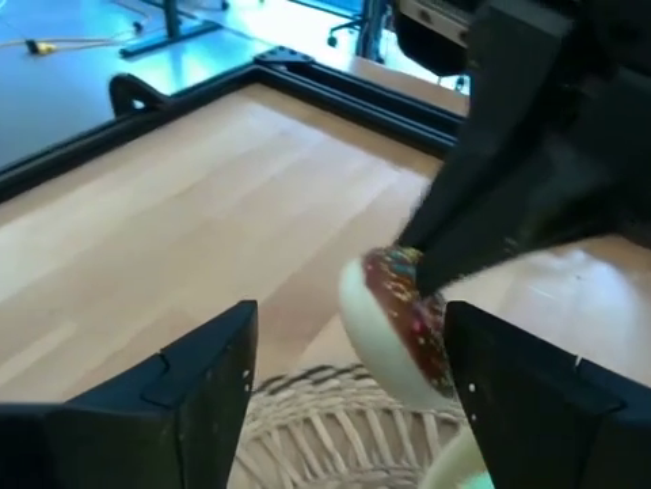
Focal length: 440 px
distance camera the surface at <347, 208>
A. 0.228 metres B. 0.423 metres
B

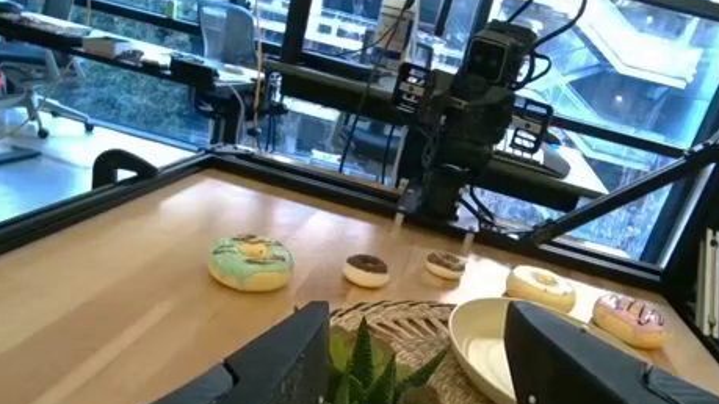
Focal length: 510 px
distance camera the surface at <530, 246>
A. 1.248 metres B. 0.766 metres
B

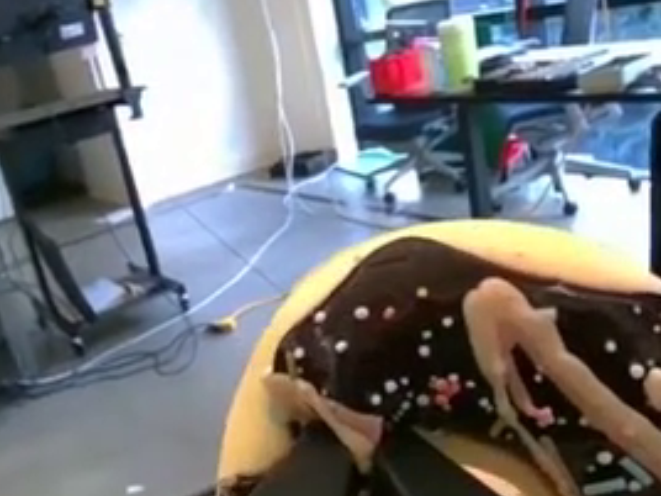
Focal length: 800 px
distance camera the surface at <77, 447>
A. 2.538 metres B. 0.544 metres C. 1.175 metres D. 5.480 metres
A

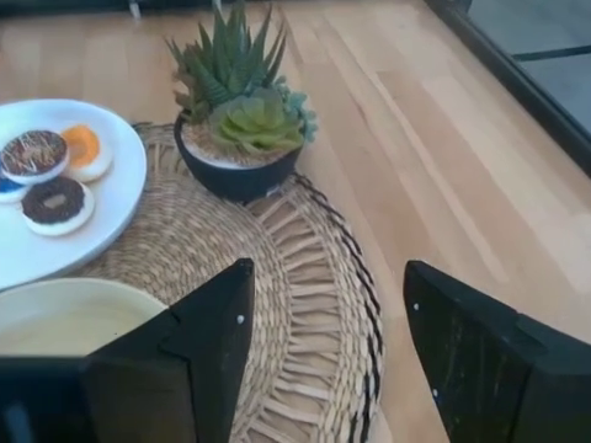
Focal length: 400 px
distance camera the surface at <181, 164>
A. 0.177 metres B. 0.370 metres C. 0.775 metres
B

